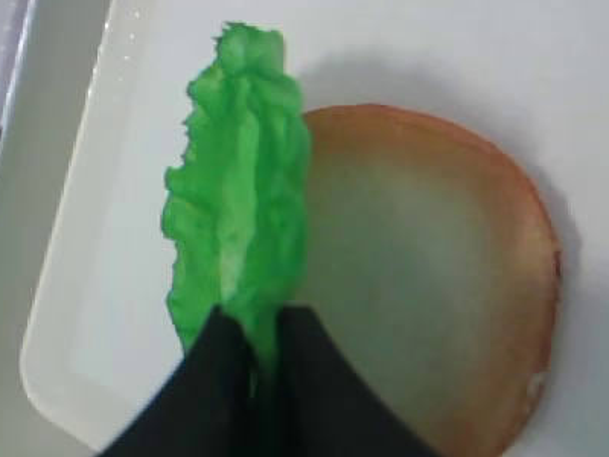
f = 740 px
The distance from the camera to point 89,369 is 24.9 cm.
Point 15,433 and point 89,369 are 3.2 cm apart.
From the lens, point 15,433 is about 24.7 cm away.
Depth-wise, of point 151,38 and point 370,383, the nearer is point 370,383.
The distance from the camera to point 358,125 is 18.6 cm.
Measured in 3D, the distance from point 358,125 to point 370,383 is 6.4 cm.
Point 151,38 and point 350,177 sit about 8.7 cm from each other.
